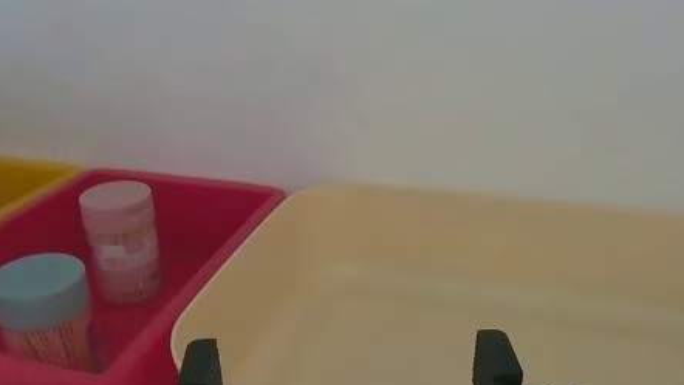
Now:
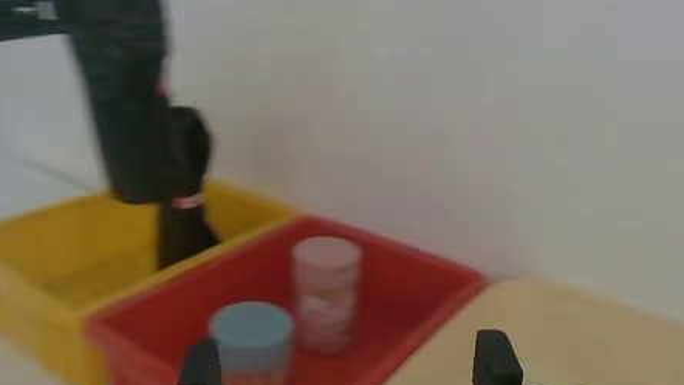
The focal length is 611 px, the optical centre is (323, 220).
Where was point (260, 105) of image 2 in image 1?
[13, 57]
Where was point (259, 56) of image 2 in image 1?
out of view
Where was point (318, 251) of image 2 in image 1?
[106, 195]
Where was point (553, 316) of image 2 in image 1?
[350, 214]
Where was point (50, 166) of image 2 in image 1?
out of view
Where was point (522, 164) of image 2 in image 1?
[294, 73]
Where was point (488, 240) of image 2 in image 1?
[278, 155]
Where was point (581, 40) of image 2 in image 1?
out of view
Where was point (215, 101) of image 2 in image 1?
out of view
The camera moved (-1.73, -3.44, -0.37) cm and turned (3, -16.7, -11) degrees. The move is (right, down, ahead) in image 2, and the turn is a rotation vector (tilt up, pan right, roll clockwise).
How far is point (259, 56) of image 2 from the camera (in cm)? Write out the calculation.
Same point in image 1: out of view, so can't triangulate
Depth by eye ≈ 54.7 cm
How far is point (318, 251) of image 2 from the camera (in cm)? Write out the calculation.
Same point in image 1: (106, 195)
Lens distortion: small
Without the rotation = (106, 195) rotated by (-3, 16.7, 11) degrees = (297, 205)
Parallax in y = 205 - 251 = -46 px
Pixels from centre = 205 - 220 = -15 px
Depth = (focal length * move down - pixels from centre * move ahead) / parallax = (611 * (-3.44) - (-15) * (-0.37)) / (-46) = (-2101.84 - 5.55) / (-46) = -2107.39 / (-46) = 45.8 cm
